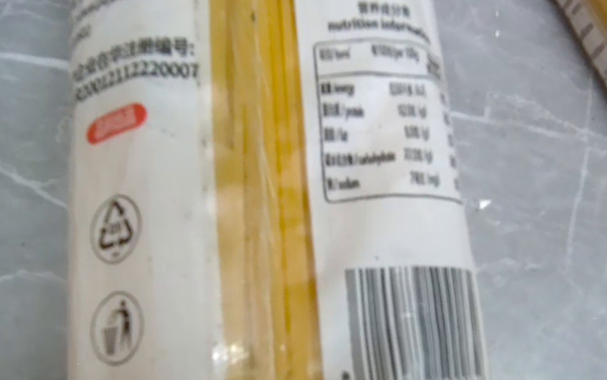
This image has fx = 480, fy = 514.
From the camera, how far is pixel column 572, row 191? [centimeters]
12.5 centimeters
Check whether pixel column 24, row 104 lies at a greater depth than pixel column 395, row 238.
Yes
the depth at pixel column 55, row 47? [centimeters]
12.8 centimeters
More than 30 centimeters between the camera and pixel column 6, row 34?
No
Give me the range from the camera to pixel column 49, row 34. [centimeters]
12.9 centimeters
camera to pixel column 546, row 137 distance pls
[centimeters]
12.9 centimeters
